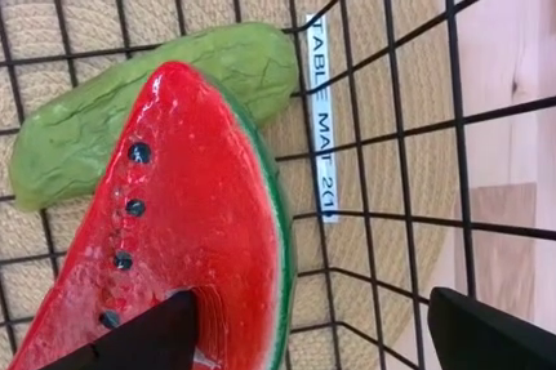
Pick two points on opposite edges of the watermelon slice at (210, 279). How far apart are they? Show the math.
Physical size: about 6.0 cm
Edge pixels: (84, 220), (288, 317)
Apparent size = sqrt((288 - 84)^2 + (317 - 220)^2) = 226 px
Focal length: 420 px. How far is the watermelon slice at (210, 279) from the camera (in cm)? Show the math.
Distance = focal length * physical size / apparent size = 420 * 6.0 / 226 = 11.2 cm
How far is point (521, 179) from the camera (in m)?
0.216
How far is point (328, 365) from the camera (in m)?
0.217
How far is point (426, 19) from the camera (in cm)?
19.9
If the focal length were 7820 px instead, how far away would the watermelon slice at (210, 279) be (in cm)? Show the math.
Distance = focal length * physical size / apparent size = 7820 * 6.0 / 226 = 207.6 cm
